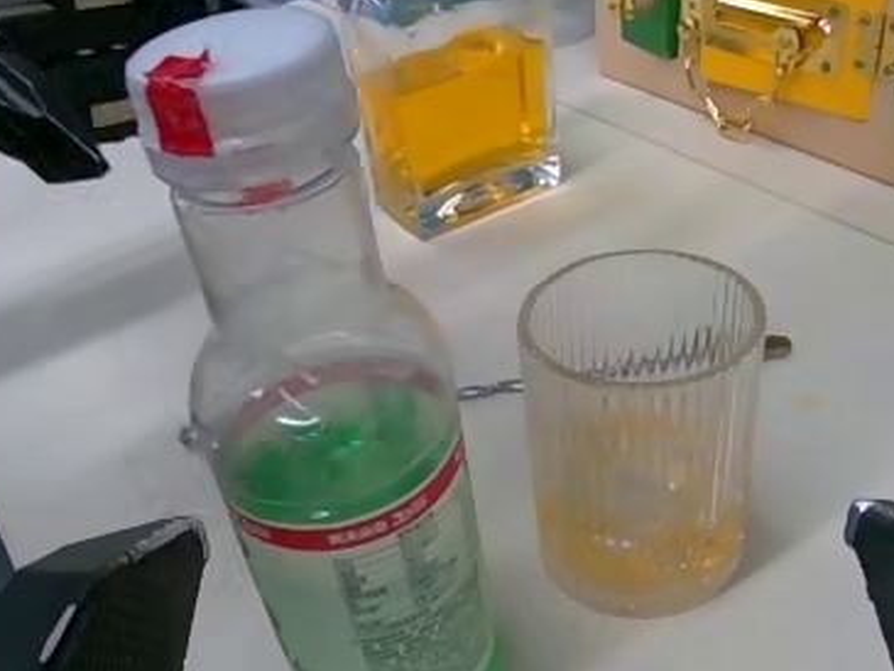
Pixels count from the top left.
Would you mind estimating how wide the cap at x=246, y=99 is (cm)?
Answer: 3.6 centimetres
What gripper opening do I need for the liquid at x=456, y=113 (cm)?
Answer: 9.7 centimetres
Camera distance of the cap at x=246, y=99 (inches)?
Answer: 6.1 inches
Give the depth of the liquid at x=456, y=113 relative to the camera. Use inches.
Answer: 18.5 inches
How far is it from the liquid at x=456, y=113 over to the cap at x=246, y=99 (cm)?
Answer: 33.8 centimetres
